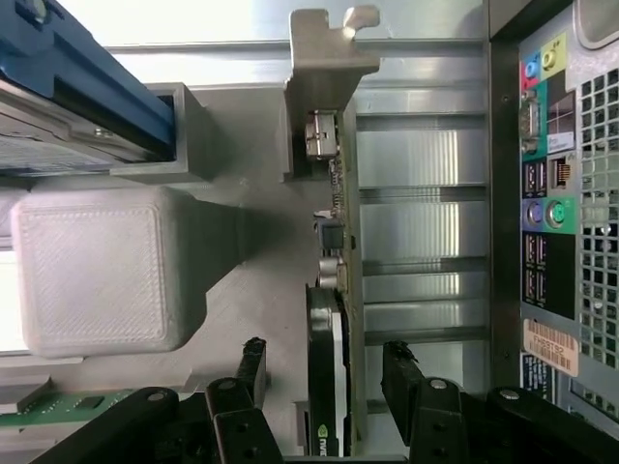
the gpu located at 334,320 to the spot at pixel 21,83 straight line = 10.5 cm
the spot at pixel 380,394 to the spot at pixel 108,323 straight line = 18.7 cm
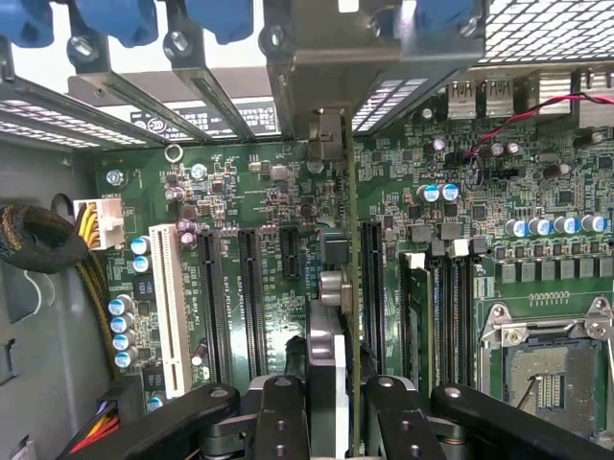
the green motherboard located at 259,193 to the spot at pixel 153,195 straight line = 5.3 cm
the spot at pixel 485,104 to the CPU socket located at 546,364 straight line = 14.1 cm
